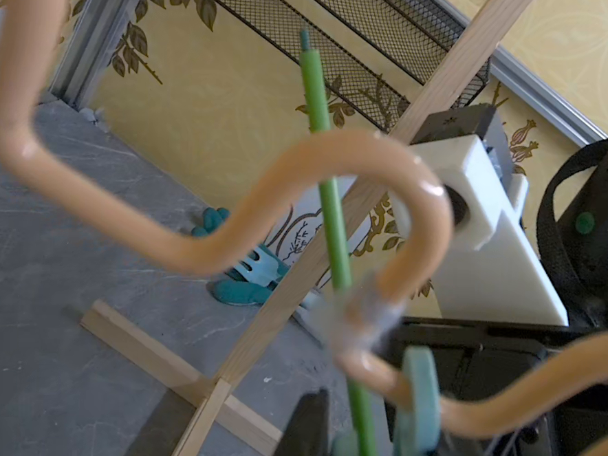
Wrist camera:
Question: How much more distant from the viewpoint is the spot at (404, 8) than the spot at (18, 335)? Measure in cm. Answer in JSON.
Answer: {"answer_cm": 11}

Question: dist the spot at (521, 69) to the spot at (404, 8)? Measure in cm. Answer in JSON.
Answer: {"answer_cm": 17}

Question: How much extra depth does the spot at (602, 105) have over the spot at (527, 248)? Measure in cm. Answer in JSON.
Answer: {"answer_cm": 43}

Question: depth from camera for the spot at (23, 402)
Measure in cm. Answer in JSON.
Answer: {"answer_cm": 40}

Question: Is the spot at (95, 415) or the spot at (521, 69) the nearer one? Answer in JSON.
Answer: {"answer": "spot at (95, 415)"}

